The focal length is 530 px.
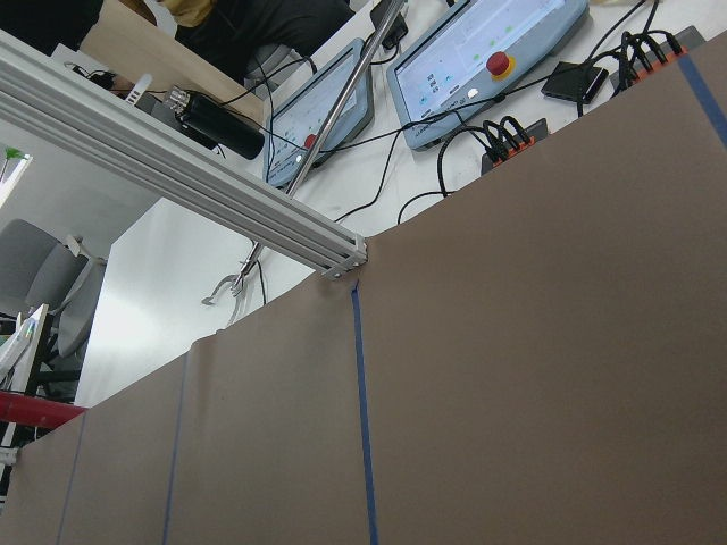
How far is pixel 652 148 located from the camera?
444 millimetres

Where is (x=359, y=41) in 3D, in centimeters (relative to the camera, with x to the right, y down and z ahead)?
(-1.0, -43.8, 100.2)

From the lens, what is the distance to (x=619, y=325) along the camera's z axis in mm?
412

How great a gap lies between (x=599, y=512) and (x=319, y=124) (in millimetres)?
821

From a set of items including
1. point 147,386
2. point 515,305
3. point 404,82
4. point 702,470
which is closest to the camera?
point 702,470

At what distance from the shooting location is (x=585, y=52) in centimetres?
65.9

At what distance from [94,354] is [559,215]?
139.9 centimetres

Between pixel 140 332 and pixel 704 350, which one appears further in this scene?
pixel 140 332

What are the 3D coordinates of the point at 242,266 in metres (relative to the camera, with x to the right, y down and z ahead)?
(-0.240, -0.009, 1.030)

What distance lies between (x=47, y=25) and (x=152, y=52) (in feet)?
0.632

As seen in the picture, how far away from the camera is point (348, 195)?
0.910m

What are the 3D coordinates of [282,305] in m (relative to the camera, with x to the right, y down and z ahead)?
(-0.117, 0.050, 0.743)

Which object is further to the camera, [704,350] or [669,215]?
[669,215]

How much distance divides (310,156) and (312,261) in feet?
1.205

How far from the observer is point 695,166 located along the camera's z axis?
1.357 ft

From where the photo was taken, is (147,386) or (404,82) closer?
(404,82)

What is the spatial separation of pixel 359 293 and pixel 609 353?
30.4 centimetres

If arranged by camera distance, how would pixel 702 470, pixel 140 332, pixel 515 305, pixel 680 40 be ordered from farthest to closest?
pixel 140 332
pixel 680 40
pixel 515 305
pixel 702 470

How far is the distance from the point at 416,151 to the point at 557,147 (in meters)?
0.333

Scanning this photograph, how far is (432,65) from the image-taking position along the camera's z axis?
82.8 centimetres

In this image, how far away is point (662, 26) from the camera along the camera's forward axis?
1.951 feet

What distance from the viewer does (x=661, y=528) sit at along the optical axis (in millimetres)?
346

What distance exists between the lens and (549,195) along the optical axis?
19.64 inches
